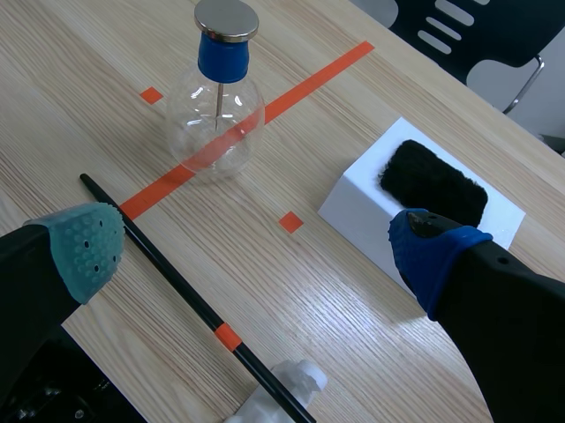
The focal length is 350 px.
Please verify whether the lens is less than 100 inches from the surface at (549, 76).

yes

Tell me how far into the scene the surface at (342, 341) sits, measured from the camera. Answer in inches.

12.4

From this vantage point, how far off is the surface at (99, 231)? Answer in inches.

3.8

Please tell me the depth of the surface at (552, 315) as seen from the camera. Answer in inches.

2.5

